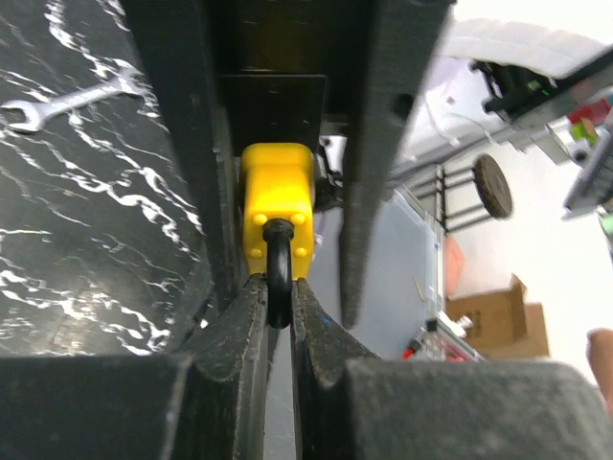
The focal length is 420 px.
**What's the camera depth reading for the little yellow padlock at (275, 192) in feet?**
I'd say 0.5 ft.

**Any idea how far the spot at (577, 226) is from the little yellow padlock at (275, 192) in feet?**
Looks like 9.3 ft.

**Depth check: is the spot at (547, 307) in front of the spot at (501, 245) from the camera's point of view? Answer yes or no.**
Yes

